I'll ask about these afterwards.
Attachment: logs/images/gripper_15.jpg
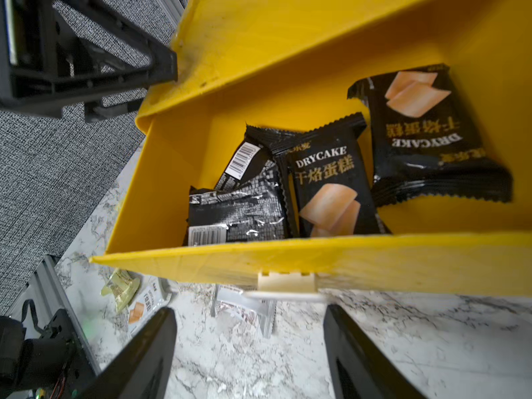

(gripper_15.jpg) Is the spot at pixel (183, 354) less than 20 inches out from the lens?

yes

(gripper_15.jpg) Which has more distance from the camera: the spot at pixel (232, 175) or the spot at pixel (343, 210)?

The spot at pixel (232, 175).

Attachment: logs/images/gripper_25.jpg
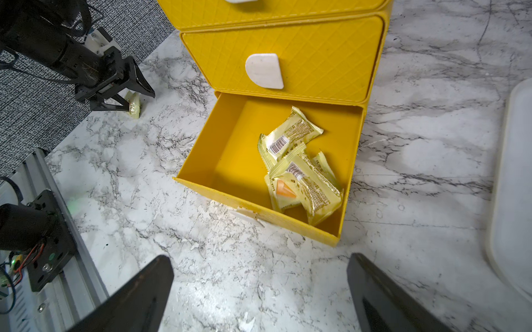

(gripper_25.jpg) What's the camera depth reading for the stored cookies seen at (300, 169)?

About 7.9 inches from the camera.

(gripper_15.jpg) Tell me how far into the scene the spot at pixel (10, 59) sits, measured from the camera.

About 3.3 inches from the camera.

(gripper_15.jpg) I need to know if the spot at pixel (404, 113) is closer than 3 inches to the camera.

no

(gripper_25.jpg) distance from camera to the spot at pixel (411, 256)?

About 6.9 inches from the camera.

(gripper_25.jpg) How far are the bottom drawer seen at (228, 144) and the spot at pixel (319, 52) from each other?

Estimated: 7.4 inches.

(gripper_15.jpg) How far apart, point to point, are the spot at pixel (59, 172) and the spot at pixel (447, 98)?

Straight line: 30.0 inches.

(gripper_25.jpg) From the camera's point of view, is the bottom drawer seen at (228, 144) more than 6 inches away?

yes

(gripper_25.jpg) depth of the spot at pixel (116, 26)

It's 22.2 inches away.

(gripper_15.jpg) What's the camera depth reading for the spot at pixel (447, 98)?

Close to 4.7 inches.

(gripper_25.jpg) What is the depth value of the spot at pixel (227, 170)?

The camera is 11.2 inches from the spot at pixel (227, 170).

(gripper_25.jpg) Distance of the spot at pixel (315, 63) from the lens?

It's about 6.2 inches away.

